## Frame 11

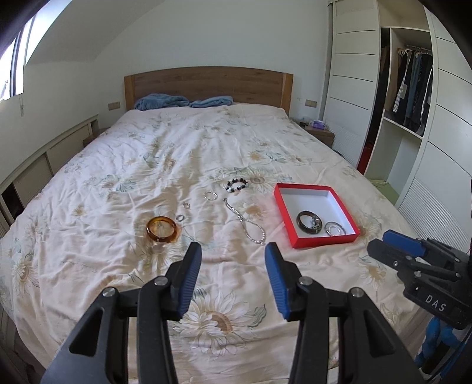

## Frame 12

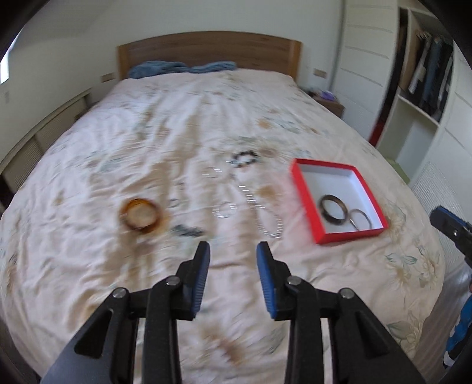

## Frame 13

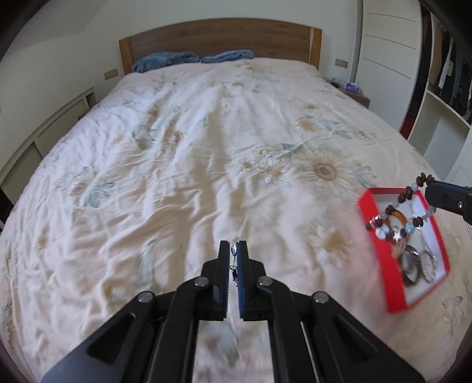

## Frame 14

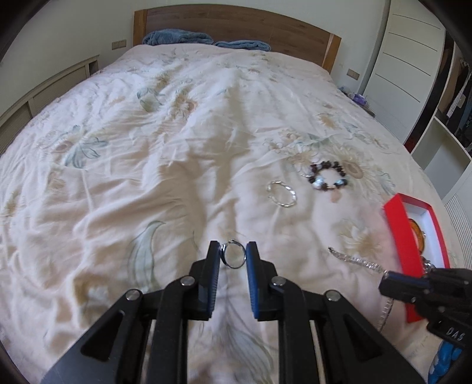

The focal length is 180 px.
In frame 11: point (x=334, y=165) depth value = 75.9 centimetres
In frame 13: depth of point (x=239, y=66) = 93.4 centimetres
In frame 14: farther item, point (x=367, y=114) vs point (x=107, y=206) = Point (x=367, y=114)
